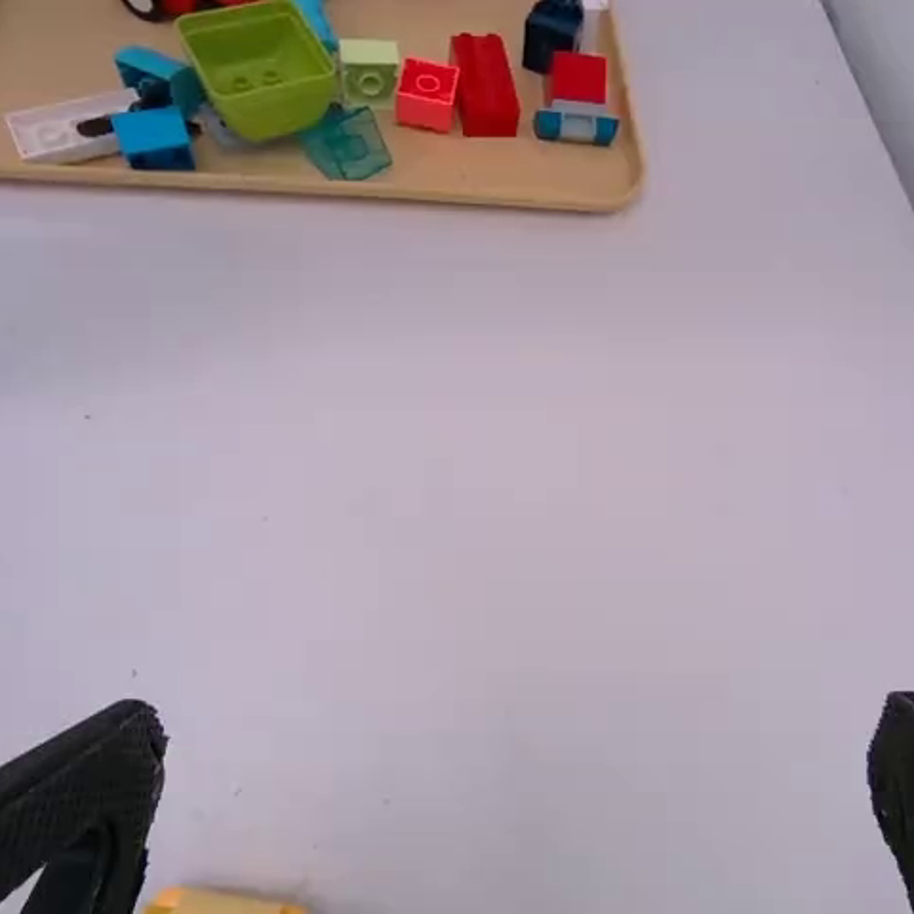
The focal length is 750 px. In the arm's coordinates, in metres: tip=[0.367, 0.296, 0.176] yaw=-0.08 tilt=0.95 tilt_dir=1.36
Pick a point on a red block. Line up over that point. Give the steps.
Red block: pixel (488, 103)
Where the gripper would land: (429, 819)
Error right in the picture ≈ 0.014 m
Error up in the picture ≈ 0.366 m
Picture right, in the arm's axes = (cos(yaw), sin(yaw)) = (cos(-0.08), sin(-0.08)) = (0.997, -0.080)
Picture up, in the arm's axes = (-sin(yaw), cos(yaw)) = (0.080, 0.997)
Move = error right * picture right + error up * picture up = 0.014 * (0.997, -0.080) + 0.366 * (0.080, 0.997) = (0.043, 0.364) m
Target = tip + move = (0.367, 0.296) + (0.043, 0.364) = (0.410, 0.660) m
Length of the move = sqrt(0.043^2 + 0.364^2) = 0.367 m
Lined up to begin with (within 0.02 m)? 0.367 >= 0.02, so no
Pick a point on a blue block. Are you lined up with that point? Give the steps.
Blue block: pixel (155, 138)
Where the gripper would land: (429, 819)
Error right in the picture ≈ -0.150 m
Error up in the picture ≈ 0.297 m
Picture right, in the arm's axes = (cos(yaw), sin(yaw)) = (cos(-0.08), sin(-0.08)) = (0.997, -0.080)
Picture up, in the arm's axes = (-sin(yaw), cos(yaw)) = (0.080, 0.997)
Move = error right * picture right + error up * picture up = -0.150 * (0.997, -0.080) + 0.297 * (0.080, 0.997) = (-0.126, 0.308) m
Target = tip + move = (0.367, 0.296) + (-0.126, 0.308) = (0.241, 0.604) m
Length of the move = sqrt((-0.126)^2 + 0.308^2) = 0.333 m
Lined up (within 0.02 m)? 0.333 >= 0.02, so no
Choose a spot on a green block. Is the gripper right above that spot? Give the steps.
Green block: pixel (370, 61)
Where the gripper would land: (429, 819)
Error right in the picture ≈ -0.053 m
Error up in the picture ≈ 0.370 m
Picture right, in the arm's axes = (cos(yaw), sin(yaw)) = (cos(-0.08), sin(-0.08)) = (0.997, -0.080)
Picture up, in the arm's axes = (-sin(yaw), cos(yaw)) = (0.080, 0.997)
Move = error right * picture right + error up * picture up = -0.053 * (0.997, -0.080) + 0.370 * (0.080, 0.997) = (-0.023, 0.373) m
Target = tip + move = (0.367, 0.296) + (-0.023, 0.373) = (0.344, 0.669) m
Length of the move = sqrt((-0.023)^2 + 0.373^2) = 0.374 m
Lined up (within 0.02 m)? 0.374 >= 0.02, so no
